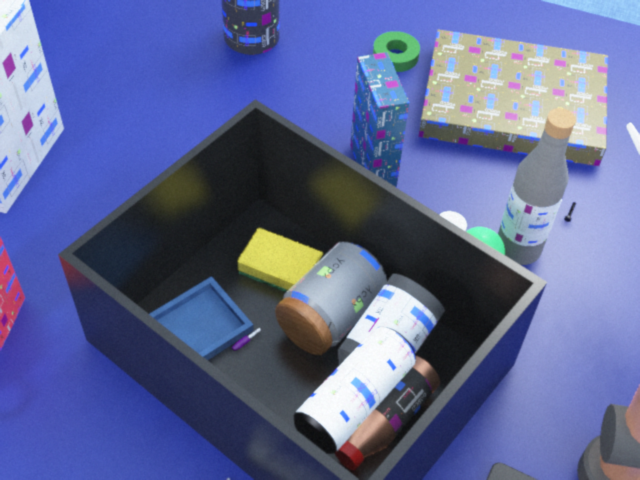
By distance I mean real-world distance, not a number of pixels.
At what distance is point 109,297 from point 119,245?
10.2cm

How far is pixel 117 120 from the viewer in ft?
4.243

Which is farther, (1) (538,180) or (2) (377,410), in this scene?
(1) (538,180)

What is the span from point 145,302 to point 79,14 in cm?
55.5

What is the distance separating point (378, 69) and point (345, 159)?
163 mm

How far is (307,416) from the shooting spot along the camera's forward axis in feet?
2.809

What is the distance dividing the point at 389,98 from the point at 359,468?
1.418 feet

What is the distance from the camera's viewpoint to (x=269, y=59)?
1.379 meters

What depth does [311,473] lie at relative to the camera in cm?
84.8

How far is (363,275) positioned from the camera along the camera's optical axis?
41.29 inches

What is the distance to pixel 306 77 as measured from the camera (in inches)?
53.45

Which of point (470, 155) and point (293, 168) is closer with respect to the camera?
point (293, 168)

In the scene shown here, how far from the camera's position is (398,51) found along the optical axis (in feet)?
4.587

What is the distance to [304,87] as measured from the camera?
134.5cm

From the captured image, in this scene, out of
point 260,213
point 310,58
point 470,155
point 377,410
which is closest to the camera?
point 377,410

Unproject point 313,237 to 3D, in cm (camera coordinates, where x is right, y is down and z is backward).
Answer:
(-0.8, -0.3, -117.5)

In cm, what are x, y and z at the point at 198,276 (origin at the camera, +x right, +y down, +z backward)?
(-14.9, 4.5, -113.3)
